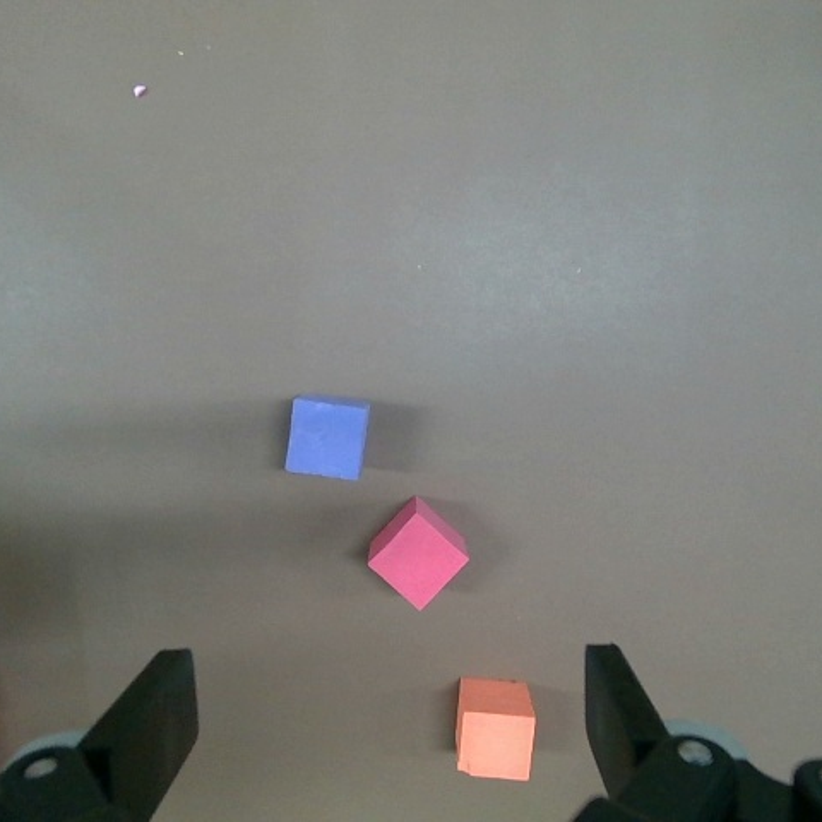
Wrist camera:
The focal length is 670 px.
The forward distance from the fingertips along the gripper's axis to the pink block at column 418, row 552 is 36.2 centimeters.
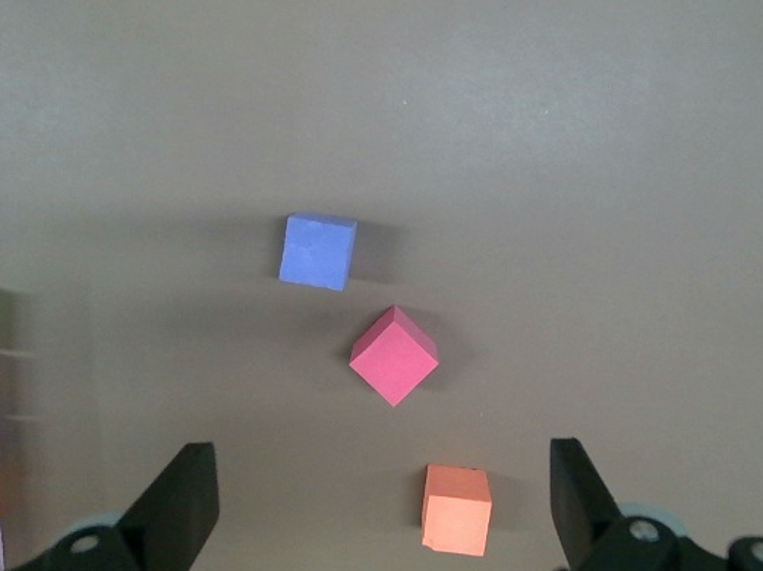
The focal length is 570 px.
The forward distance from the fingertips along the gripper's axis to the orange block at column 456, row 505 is 35.7 centimeters.
